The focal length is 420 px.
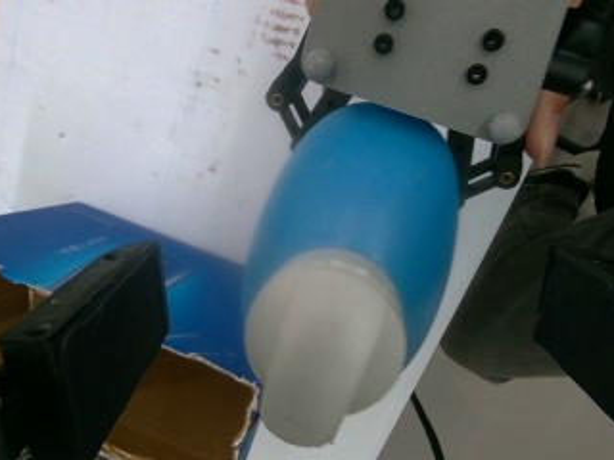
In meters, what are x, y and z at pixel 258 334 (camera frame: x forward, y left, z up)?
(0.078, 0.009, -0.020)

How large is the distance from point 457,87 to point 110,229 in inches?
14.30

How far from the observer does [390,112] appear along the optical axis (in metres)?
0.101

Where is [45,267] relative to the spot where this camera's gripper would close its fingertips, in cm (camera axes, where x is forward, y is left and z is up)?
(16.2, 18.4, -1.7)

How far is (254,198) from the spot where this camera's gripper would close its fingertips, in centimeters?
28.6

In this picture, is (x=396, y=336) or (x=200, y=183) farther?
(x=200, y=183)

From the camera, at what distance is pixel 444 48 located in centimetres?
8.2

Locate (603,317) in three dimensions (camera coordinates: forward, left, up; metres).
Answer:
(0.088, -0.063, -0.019)

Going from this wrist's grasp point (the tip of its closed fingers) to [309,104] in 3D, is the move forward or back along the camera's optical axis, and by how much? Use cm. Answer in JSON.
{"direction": "forward", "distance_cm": 25.0}

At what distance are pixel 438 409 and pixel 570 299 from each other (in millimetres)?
1225

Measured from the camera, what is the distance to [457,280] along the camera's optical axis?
38.1cm

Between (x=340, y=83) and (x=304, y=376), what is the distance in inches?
2.47

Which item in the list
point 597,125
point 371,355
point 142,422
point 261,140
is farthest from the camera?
point 597,125

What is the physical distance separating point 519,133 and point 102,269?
9.5 centimetres

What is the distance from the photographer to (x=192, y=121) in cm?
38.3

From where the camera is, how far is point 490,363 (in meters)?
0.473

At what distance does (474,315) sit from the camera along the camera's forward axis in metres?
0.476

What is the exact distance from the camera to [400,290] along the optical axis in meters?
0.091

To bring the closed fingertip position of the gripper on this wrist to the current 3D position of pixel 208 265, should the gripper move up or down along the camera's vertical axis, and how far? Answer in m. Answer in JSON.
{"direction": "down", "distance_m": 0.025}

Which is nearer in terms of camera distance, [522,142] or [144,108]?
[522,142]

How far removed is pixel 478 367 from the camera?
19.03 inches

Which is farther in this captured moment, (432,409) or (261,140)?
(432,409)

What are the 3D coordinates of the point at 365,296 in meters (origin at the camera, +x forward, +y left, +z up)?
(0.071, -0.010, -0.011)

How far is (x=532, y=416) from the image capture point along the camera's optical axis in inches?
44.38

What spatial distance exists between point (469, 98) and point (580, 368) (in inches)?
2.68

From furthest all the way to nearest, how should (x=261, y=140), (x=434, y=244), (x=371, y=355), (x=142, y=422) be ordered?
(x=261, y=140), (x=142, y=422), (x=434, y=244), (x=371, y=355)

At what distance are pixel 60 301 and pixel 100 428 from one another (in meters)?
0.027
